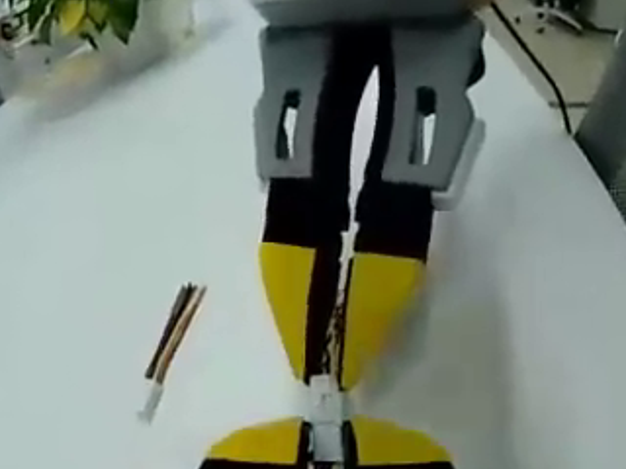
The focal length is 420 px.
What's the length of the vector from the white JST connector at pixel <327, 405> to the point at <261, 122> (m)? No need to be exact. ~0.10 m
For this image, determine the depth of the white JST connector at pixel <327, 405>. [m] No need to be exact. ~0.13 m
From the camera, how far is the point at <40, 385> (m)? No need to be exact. ~0.19 m
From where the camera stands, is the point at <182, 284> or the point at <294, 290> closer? the point at <294, 290>
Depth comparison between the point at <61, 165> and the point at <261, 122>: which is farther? the point at <61, 165>
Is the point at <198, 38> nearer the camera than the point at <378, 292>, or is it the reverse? the point at <378, 292>
